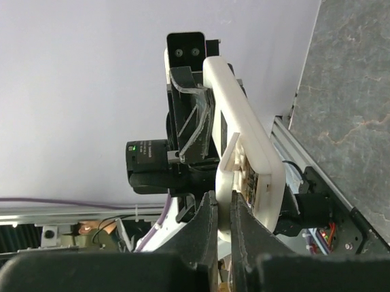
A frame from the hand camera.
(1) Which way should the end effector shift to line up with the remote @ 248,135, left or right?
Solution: Right!
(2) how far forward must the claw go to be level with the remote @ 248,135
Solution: I'd say 0.022 meters.
